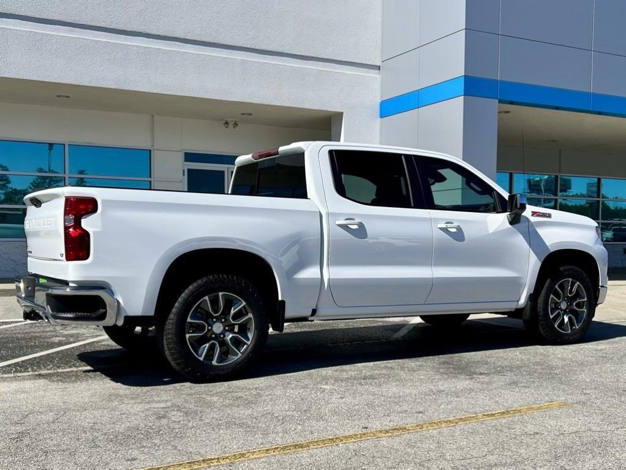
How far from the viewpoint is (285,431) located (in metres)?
4.35

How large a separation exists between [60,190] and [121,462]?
2243 millimetres

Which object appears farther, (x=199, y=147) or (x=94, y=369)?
(x=199, y=147)

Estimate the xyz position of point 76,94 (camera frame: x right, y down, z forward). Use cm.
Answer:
(-483, -288, 1395)

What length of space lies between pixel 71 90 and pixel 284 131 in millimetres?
5777

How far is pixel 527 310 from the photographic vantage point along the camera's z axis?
23.5ft

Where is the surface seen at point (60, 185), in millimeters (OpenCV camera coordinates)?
(-5773, -1136, 15625)

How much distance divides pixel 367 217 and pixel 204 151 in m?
11.3

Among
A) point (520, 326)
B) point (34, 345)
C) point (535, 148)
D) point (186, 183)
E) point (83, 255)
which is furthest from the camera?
point (535, 148)

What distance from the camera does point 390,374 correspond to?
600cm

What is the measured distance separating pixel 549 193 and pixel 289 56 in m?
11.3

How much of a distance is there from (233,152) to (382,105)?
393 cm

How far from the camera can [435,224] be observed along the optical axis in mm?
6543

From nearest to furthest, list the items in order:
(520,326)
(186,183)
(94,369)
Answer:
(94,369) → (520,326) → (186,183)

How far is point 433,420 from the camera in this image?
15.1 ft

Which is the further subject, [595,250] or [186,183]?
[186,183]

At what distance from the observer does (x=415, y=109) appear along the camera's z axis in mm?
14625

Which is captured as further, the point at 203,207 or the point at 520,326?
the point at 520,326

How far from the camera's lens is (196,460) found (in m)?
3.81

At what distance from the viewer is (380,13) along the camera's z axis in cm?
1598

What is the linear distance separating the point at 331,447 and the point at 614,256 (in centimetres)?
2184

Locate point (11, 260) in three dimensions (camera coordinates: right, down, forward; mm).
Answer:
(-6686, 571, 15148)

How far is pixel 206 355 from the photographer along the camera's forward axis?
18.2 ft
